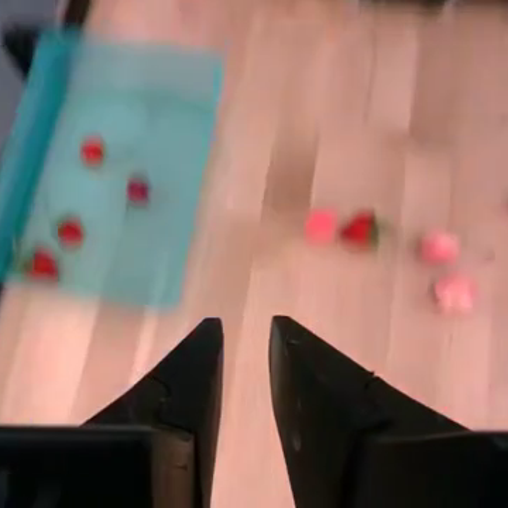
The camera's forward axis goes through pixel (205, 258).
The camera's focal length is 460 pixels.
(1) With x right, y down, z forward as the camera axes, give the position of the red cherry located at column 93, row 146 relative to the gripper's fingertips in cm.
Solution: -12.8, -13.9, 37.3
